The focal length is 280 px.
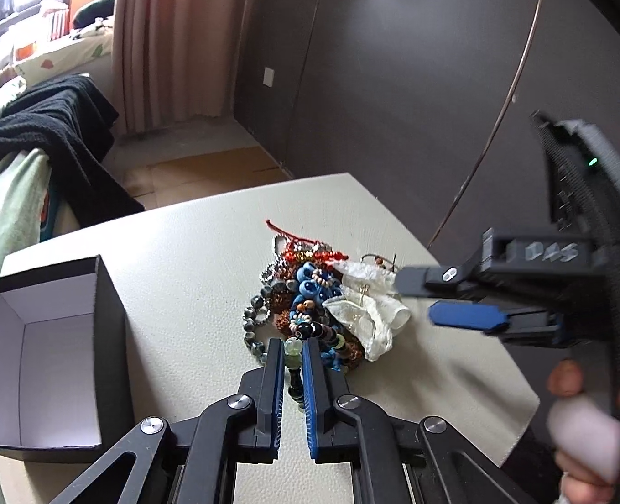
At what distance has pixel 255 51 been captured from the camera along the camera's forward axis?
43.30 inches

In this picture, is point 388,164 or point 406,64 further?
point 388,164

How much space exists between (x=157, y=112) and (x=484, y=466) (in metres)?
1.60

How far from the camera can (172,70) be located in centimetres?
106.9

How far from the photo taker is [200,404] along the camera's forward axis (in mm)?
141

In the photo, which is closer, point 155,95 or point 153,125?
point 155,95

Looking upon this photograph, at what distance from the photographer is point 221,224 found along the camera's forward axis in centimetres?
25.2

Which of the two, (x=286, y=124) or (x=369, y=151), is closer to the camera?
(x=369, y=151)

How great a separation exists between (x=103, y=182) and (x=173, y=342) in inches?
25.37

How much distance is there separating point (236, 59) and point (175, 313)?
154.3cm

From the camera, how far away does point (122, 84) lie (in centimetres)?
94.9

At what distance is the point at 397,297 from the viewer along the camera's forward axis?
0.21 meters

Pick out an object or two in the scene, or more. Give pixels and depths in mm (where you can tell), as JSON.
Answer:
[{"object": "white table", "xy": [197, 249], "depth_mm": 225}, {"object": "white gauze pouch", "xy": [368, 315], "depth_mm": 178}, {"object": "black blanket", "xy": [60, 139]}]

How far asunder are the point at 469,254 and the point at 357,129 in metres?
0.47

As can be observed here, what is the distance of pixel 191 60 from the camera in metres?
1.09

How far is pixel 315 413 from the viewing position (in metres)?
0.07

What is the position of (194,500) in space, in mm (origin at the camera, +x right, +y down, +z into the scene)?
(-22, 50, 36)

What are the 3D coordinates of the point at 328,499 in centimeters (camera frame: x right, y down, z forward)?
(1.4, 14.0, 11.4)
